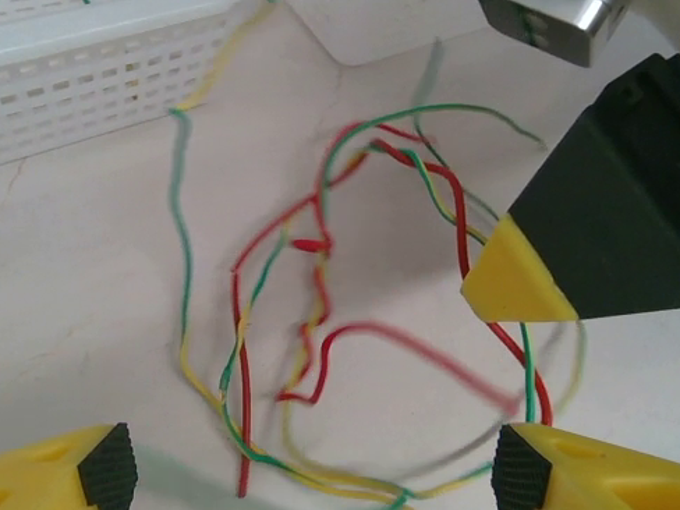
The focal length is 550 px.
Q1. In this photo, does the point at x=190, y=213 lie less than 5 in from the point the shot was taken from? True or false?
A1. False.

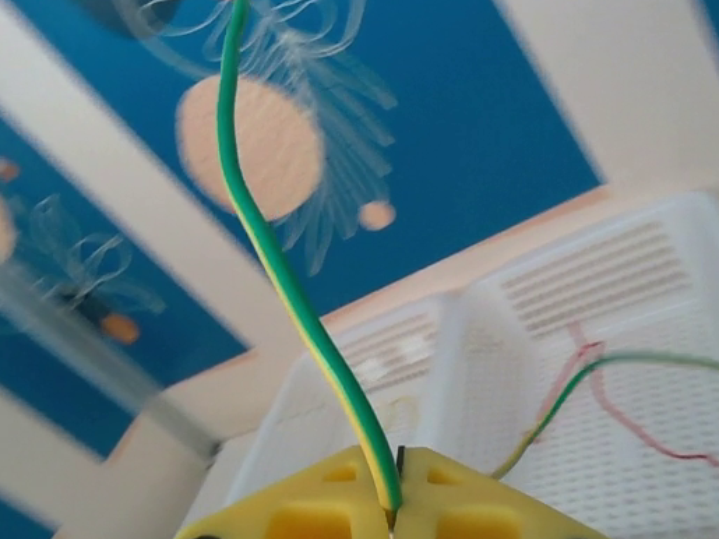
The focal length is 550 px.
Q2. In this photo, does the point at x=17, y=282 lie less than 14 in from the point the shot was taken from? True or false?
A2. False.

